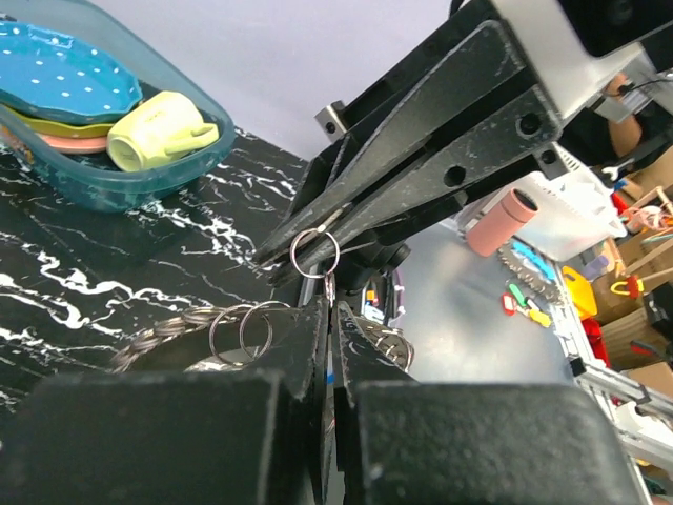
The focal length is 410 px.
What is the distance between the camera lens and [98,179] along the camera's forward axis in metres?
0.40

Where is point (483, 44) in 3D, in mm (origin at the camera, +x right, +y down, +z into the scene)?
(52, -76, 146)

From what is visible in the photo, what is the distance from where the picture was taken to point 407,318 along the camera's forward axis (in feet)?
1.99

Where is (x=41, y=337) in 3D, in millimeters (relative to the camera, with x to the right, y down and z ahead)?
(-268, 73, 367)

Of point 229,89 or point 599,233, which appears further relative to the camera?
point 599,233

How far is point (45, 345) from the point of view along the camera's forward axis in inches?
14.34

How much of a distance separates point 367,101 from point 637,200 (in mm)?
4309

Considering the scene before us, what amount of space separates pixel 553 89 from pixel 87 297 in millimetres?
432

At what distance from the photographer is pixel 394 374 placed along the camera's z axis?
0.08m

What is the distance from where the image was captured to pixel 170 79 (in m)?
0.59

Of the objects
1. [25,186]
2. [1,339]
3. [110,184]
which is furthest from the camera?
[25,186]

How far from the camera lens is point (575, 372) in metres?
0.71

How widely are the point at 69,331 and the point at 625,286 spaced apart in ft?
9.94

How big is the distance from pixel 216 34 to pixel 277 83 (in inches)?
4.79

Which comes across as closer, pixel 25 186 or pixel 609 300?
pixel 25 186

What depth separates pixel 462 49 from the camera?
148mm

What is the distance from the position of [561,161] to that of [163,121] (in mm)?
481

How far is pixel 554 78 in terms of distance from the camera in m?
0.16

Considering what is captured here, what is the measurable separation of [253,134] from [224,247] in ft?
0.98

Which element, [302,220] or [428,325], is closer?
[302,220]

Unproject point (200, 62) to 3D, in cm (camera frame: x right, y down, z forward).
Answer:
(-23.7, -33.3, 69.9)

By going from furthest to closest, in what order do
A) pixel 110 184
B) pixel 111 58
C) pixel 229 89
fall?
pixel 229 89, pixel 111 58, pixel 110 184

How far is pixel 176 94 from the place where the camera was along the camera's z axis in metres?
0.54
